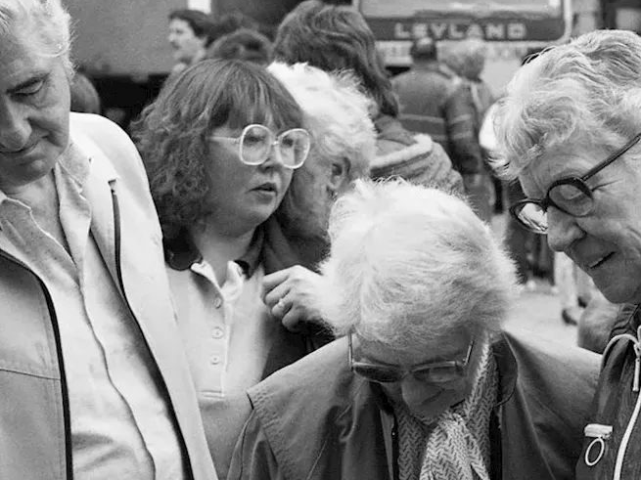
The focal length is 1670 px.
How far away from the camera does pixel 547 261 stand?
40.8 ft

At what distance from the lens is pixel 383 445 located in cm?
256

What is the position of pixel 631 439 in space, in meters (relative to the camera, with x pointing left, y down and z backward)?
(-0.43, 0.27, -2.29)

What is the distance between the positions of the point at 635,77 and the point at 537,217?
0.30 metres

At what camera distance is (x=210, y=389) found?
3213 mm

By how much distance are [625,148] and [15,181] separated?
98 centimetres

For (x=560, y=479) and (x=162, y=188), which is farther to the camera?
(x=162, y=188)

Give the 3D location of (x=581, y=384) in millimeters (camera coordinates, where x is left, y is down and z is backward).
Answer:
(-413, 229, -2635)

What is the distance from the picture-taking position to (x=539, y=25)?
1320cm

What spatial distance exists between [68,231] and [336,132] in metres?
1.01

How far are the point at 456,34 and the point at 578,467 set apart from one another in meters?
10.9

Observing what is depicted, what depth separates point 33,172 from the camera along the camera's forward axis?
2.63 meters

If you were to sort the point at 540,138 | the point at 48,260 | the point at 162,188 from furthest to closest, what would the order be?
the point at 162,188, the point at 48,260, the point at 540,138

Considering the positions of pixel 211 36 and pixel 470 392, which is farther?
pixel 211 36

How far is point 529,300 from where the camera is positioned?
11766mm

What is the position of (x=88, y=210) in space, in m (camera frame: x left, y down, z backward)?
(0.39, -0.05, -2.83)

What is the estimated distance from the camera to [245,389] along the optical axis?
321 centimetres

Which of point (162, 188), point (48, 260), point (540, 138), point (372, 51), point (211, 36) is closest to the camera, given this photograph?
point (540, 138)

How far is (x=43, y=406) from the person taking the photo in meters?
2.56

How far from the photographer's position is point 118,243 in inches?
112

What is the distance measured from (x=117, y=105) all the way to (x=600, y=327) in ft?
29.7

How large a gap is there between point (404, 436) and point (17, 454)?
23.3 inches

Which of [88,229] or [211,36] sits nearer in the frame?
[88,229]
